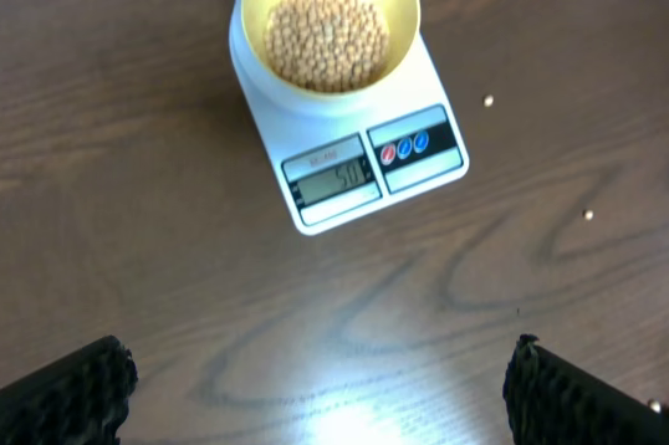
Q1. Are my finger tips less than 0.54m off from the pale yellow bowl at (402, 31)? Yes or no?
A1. Yes

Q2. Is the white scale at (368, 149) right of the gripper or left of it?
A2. right

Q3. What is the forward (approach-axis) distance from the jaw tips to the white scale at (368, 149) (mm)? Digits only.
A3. 244

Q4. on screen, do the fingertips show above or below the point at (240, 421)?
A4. Above

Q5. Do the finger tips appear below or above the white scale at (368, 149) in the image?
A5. Below

